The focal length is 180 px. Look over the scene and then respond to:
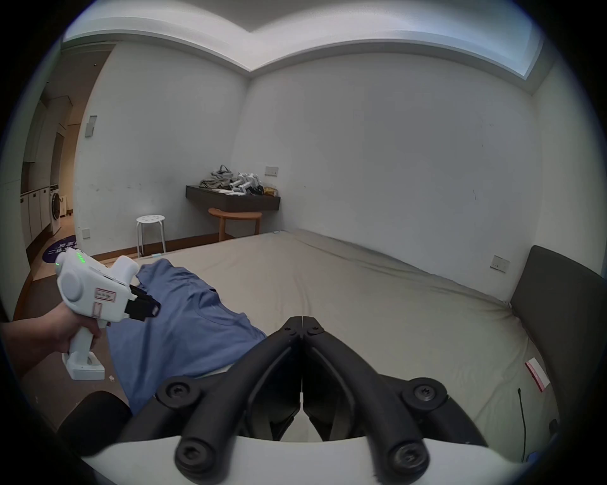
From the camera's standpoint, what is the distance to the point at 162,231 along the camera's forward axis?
137.2cm

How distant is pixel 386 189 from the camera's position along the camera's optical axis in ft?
3.917

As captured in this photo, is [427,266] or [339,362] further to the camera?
[427,266]

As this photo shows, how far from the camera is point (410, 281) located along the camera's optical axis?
3.015 feet

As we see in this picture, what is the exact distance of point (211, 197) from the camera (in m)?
1.393

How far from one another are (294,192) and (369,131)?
85.3 centimetres

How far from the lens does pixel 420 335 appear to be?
0.492m

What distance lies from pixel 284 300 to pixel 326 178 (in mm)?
1144

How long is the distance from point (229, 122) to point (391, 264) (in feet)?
7.653

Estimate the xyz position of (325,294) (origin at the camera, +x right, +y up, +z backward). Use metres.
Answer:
(0.086, -0.203, -0.687)

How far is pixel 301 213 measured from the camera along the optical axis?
5.331 ft

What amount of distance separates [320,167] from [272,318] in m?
1.307

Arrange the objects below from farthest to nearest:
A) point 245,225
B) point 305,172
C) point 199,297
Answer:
point 245,225
point 305,172
point 199,297

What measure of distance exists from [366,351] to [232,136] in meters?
2.462

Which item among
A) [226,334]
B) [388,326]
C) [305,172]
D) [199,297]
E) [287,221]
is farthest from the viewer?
[287,221]

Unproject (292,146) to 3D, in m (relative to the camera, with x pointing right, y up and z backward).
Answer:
(-0.103, 0.926, -1.549)

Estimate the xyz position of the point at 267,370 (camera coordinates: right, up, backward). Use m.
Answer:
(-0.015, -0.053, -0.061)

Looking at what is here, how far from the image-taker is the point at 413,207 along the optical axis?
3.643 ft

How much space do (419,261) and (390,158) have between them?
0.793 meters

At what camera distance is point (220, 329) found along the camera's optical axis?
16.28 inches

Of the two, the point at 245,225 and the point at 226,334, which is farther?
the point at 245,225

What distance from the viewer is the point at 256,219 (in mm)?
1464

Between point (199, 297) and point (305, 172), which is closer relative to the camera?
point (199, 297)
